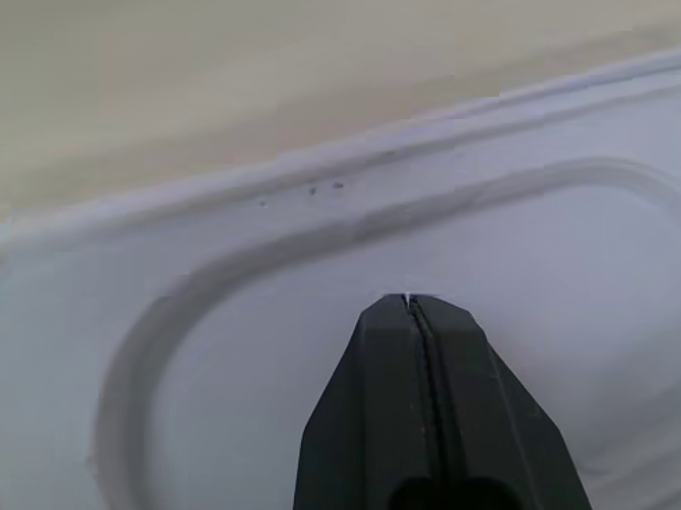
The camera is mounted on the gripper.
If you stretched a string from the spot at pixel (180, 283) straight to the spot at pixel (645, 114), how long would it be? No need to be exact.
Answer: 11 centimeters
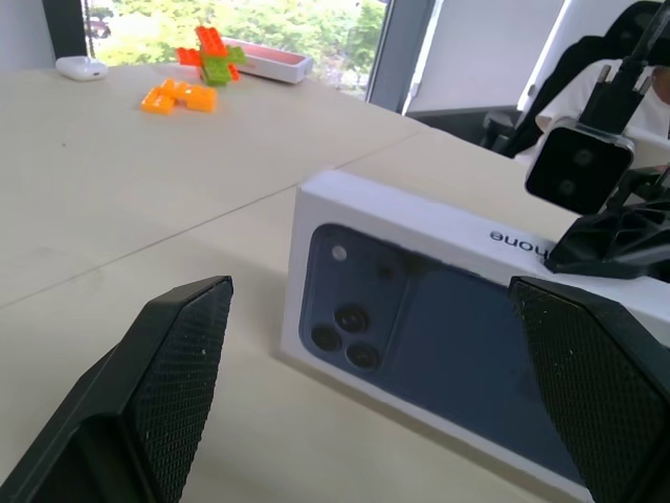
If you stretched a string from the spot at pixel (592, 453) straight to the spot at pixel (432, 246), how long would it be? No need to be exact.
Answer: 9 centimeters
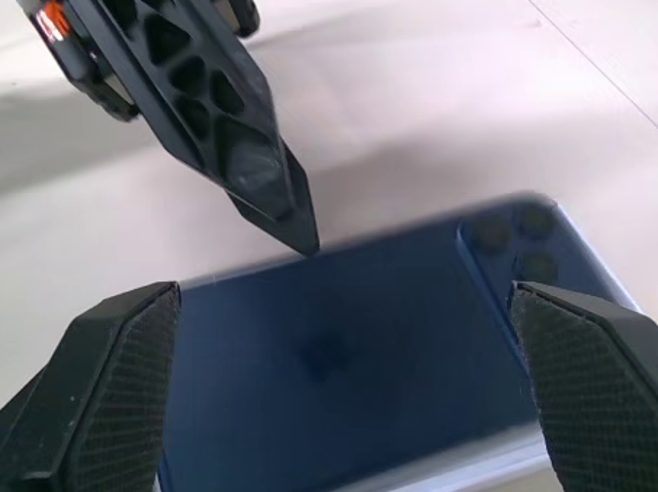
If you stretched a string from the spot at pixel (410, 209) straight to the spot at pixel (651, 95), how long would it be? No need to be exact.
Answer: 16 centimeters
